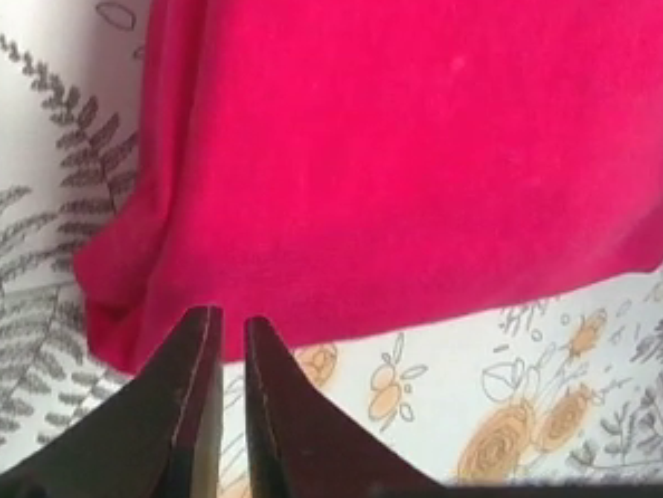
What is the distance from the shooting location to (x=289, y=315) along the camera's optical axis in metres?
0.18

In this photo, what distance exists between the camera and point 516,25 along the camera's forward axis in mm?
186

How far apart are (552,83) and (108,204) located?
10.2 centimetres

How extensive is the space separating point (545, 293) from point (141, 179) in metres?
0.14

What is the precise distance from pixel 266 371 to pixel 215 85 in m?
0.05

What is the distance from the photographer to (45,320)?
171 mm

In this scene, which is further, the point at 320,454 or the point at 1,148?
the point at 1,148

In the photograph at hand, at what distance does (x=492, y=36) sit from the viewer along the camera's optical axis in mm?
183

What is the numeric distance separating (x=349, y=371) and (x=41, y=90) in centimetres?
12.6

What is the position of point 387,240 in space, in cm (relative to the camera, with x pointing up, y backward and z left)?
(0.2, -18.4, -1.1)

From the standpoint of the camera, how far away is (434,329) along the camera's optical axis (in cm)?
26.4

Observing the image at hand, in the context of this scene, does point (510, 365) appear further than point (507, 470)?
No

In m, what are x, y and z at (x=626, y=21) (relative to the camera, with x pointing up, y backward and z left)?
(0.053, -0.208, -0.067)

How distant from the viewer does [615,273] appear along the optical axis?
300mm

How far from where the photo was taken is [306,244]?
16.9 cm

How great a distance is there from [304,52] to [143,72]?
0.03 m

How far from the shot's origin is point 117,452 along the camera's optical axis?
0.09 meters

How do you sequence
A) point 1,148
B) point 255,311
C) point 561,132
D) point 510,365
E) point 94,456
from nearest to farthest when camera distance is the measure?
point 94,456 → point 1,148 → point 255,311 → point 561,132 → point 510,365

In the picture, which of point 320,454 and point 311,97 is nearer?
point 320,454

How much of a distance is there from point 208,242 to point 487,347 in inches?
6.18

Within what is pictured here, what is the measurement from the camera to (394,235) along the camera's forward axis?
186mm

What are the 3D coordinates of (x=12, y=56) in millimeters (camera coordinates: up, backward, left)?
(33, -145, 55)

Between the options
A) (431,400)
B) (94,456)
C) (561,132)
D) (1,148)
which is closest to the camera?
(94,456)
